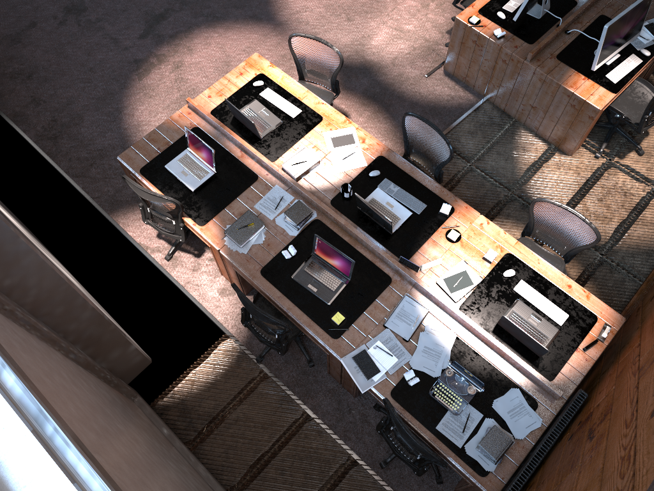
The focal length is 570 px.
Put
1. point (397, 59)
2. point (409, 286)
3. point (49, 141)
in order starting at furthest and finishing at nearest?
point (397, 59), point (49, 141), point (409, 286)

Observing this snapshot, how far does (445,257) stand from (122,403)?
8.80 ft

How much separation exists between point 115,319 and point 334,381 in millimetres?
2074

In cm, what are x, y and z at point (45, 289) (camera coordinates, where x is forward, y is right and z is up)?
(320, -159, -25)

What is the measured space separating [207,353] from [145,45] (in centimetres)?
389

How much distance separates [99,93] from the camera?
6379 mm

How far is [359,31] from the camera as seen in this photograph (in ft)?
22.2

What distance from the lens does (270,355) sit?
4.99 metres

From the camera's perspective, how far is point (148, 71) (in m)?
6.52

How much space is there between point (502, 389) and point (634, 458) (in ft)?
5.38

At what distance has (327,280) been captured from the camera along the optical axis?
14.7 ft

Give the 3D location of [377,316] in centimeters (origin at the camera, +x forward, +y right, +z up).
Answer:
(437, 39, -55)

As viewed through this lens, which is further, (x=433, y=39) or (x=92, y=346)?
(x=433, y=39)

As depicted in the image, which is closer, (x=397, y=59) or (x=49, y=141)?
(x=49, y=141)

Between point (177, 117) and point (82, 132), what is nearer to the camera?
point (177, 117)

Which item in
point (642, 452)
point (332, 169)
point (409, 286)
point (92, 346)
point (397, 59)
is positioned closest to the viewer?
point (642, 452)

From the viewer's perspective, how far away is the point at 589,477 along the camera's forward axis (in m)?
2.79

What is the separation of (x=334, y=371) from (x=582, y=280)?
99.3 inches

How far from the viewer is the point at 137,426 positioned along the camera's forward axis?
12.2 feet

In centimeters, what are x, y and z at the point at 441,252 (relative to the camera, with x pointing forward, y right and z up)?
(462, 93, -6)

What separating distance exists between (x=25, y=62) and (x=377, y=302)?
516 cm

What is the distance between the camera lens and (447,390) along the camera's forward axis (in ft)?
13.5

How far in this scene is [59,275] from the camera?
127 inches
